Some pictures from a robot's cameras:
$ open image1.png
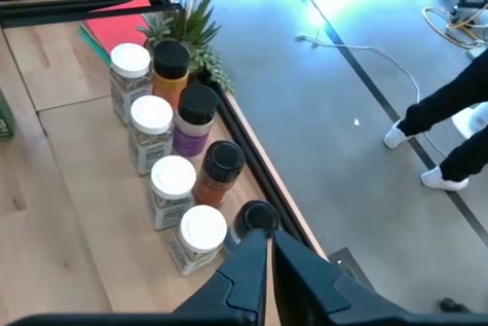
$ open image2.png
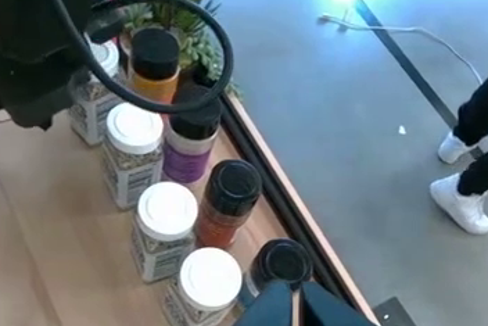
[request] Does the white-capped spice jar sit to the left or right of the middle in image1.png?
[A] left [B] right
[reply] [A]
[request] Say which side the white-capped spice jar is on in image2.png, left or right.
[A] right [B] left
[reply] [B]
